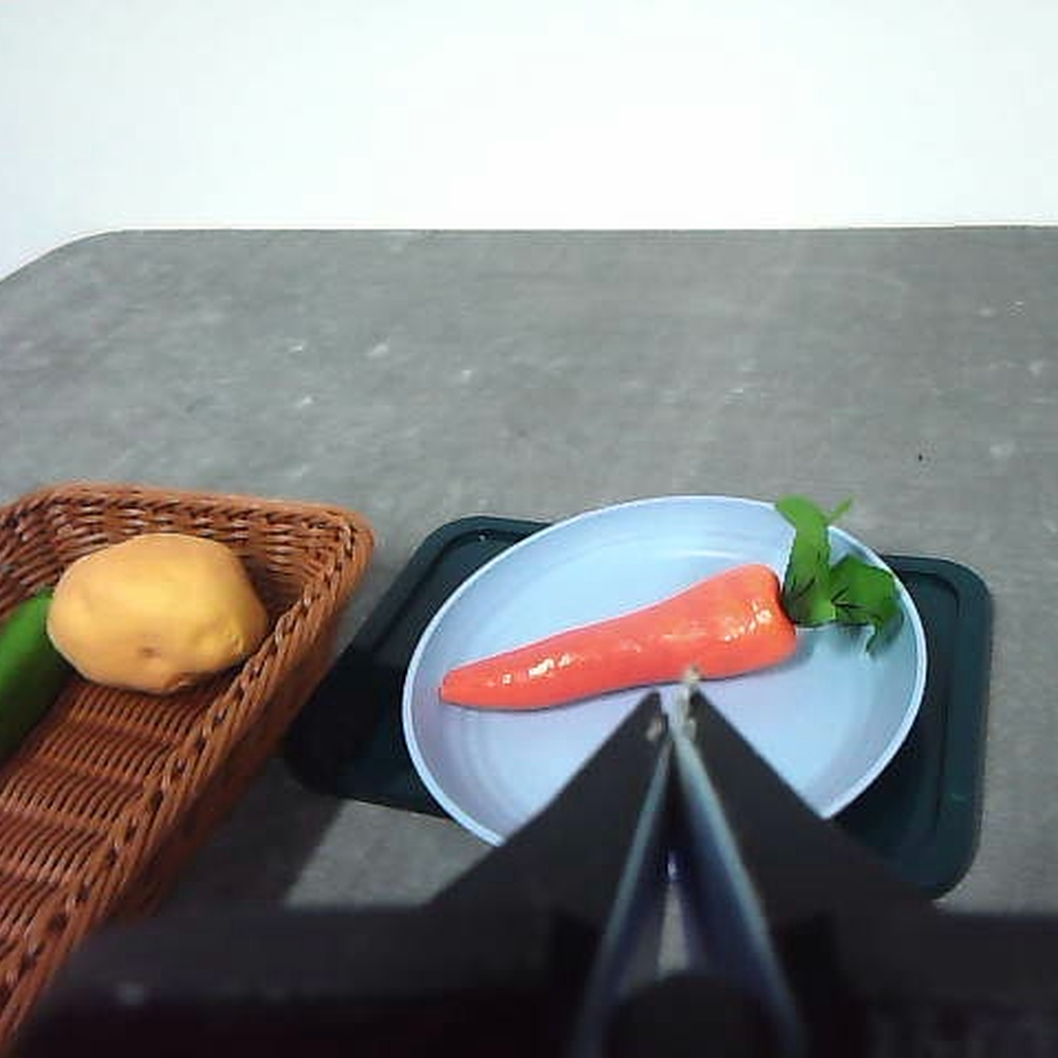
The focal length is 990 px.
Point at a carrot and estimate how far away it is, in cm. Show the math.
Location: (620, 644)
Endpoints: (481, 707), (782, 607)
Apparent size = sqrt((782 - 481)**2 + (707 - 607)**2) = 317 px
Real size ~ 12.2 cm
Depth = focal length * real size / apparent size = 990 * 12.2 / 317 = 38.1 cm
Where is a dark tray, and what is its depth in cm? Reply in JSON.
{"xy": [955, 761], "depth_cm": 35.3}
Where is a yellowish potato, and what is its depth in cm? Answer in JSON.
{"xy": [155, 611], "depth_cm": 38.2}
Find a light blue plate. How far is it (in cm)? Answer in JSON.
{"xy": [834, 708], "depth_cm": 37.6}
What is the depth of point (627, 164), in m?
0.75
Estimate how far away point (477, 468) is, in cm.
54.8
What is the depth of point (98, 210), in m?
0.92
